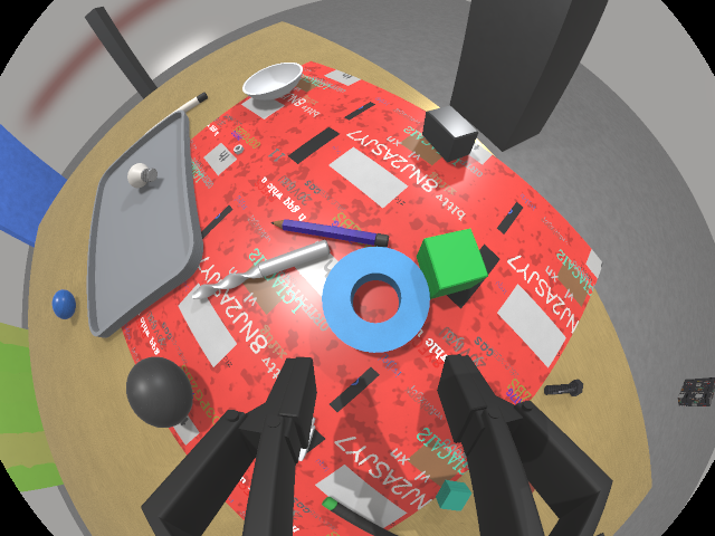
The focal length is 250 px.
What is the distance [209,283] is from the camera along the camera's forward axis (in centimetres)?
18.8

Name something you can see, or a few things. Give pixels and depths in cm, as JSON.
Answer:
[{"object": "bolt", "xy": [562, 389], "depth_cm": 13.2}, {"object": "pen", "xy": [354, 518], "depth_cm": 11.8}, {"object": "pencil", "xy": [333, 232], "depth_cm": 18.2}, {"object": "cube", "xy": [453, 495], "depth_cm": 11.2}, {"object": "ball", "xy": [159, 392], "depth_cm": 11.8}, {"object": "block", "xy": [450, 262], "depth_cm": 14.4}]

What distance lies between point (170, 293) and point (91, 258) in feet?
0.614

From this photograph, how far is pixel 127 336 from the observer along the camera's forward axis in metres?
0.179

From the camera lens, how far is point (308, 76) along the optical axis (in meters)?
0.268

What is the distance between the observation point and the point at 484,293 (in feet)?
0.557

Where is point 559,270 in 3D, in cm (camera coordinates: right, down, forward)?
(17.4, 0.2, 16.9)

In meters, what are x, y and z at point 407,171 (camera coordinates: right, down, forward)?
(0.043, -0.084, 0.206)

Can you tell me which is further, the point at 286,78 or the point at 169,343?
the point at 286,78

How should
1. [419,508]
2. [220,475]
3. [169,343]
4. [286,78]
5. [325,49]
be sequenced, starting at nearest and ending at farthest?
[220,475], [419,508], [169,343], [286,78], [325,49]

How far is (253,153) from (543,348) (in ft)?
1.052

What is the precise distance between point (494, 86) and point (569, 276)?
50.75 inches

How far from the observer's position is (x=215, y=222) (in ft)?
0.675

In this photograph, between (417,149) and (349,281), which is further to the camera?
(417,149)

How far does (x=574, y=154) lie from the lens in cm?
115.6

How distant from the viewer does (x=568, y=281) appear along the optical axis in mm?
165

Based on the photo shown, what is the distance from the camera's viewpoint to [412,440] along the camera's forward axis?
143 mm

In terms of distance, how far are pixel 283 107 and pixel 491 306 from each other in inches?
11.75
